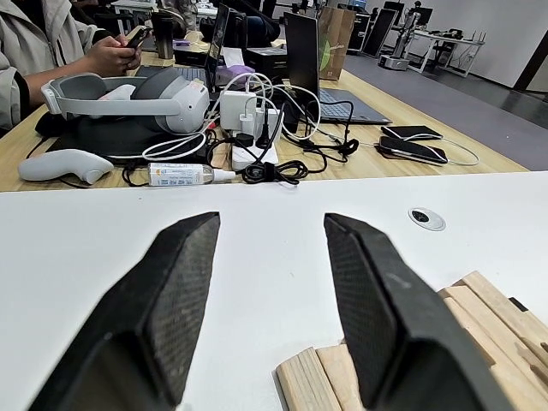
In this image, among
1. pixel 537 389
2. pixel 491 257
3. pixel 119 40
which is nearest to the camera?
pixel 537 389

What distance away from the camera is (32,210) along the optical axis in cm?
34.8

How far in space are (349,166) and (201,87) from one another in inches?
13.82

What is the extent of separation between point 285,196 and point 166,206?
19.1 cm

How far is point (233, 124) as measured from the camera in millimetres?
553

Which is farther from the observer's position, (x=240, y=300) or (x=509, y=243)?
(x=509, y=243)

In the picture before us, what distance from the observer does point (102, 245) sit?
320 mm

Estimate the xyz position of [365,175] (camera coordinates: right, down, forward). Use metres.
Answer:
(0.199, -0.081, 0.558)

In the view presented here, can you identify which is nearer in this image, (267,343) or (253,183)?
(267,343)

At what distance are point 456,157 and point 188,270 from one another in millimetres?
807

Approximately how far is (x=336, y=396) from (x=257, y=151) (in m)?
0.417

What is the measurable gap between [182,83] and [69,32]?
2.065 feet

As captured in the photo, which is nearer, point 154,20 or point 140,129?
point 140,129

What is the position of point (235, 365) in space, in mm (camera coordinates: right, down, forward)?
(-33, 139, 236)

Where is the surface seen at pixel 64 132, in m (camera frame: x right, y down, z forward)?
(-0.395, -0.152, 0.493)

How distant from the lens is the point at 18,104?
1.948 feet

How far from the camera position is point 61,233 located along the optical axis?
1.071ft

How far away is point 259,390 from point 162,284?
215mm

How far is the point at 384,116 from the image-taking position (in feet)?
2.912

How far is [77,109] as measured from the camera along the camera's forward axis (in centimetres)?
44.5

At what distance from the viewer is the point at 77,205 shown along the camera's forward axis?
368 mm

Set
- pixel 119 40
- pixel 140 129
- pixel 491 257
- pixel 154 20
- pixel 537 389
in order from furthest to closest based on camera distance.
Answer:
1. pixel 154 20
2. pixel 119 40
3. pixel 140 129
4. pixel 491 257
5. pixel 537 389

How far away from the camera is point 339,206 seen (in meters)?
0.441
